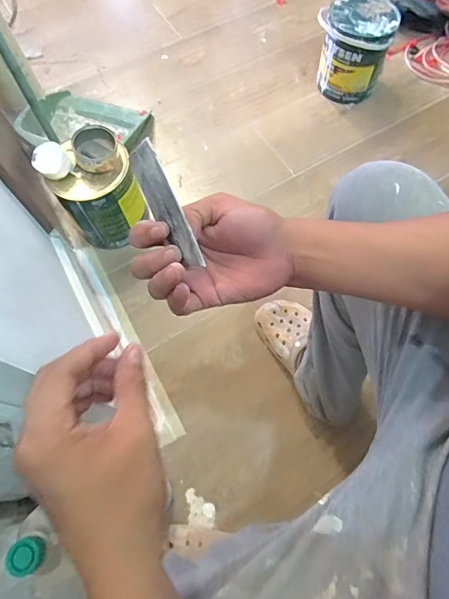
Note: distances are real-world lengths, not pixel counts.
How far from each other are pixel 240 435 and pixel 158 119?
2.677ft

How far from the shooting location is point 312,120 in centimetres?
108.4

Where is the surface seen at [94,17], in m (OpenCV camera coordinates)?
(-0.418, -0.907, 1.260)

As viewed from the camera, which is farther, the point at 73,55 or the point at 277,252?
the point at 73,55

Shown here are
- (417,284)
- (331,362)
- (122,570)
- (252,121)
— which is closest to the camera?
(122,570)

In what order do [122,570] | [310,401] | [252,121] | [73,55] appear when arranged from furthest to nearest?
[73,55], [252,121], [310,401], [122,570]

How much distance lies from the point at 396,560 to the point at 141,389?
263 mm

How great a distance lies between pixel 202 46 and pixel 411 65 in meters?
0.615

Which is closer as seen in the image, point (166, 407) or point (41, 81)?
point (166, 407)

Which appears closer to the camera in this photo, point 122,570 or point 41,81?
point 122,570

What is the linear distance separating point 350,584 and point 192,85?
1162mm

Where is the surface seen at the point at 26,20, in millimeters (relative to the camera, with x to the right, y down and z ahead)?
(-644, -910, 1284)

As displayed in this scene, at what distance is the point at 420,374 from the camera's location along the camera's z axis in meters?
0.423

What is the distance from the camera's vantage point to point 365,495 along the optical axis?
0.390 metres

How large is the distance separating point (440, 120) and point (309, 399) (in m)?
0.851

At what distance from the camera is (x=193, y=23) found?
1.220 metres

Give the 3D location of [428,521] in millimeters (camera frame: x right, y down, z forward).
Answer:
(168, 178, 358)

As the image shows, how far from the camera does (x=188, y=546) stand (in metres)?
0.720

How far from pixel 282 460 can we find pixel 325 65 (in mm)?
944

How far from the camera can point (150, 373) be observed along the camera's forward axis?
34.51 inches

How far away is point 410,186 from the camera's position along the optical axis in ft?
1.409

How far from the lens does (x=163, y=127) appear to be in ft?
3.546

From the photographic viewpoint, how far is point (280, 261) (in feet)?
1.200
